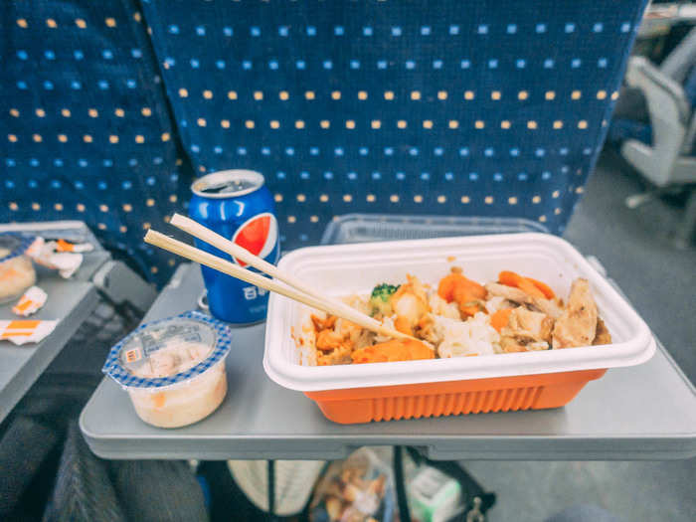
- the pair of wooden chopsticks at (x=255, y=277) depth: 11 inches
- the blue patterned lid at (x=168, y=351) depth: 12 inches
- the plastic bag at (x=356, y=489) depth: 20 inches
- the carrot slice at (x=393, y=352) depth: 12 inches
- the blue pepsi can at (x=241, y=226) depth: 14 inches
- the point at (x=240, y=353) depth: 14 inches
